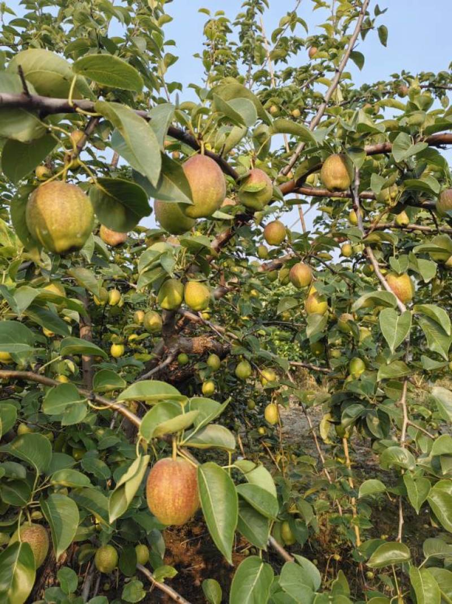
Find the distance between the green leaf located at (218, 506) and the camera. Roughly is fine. 530 millimeters
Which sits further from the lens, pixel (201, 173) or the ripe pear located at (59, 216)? pixel (201, 173)
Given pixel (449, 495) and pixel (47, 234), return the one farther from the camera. pixel (449, 495)
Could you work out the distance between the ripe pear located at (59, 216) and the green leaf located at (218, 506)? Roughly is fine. 333 millimeters
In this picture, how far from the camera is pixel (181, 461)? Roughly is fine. 619 millimeters
